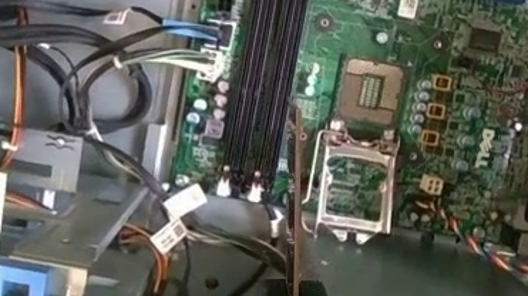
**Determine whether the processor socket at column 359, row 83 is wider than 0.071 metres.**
No.

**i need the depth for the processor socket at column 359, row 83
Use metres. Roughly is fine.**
0.36

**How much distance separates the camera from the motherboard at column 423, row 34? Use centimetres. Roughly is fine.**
36

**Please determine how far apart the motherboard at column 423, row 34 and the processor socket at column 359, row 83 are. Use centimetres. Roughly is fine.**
5

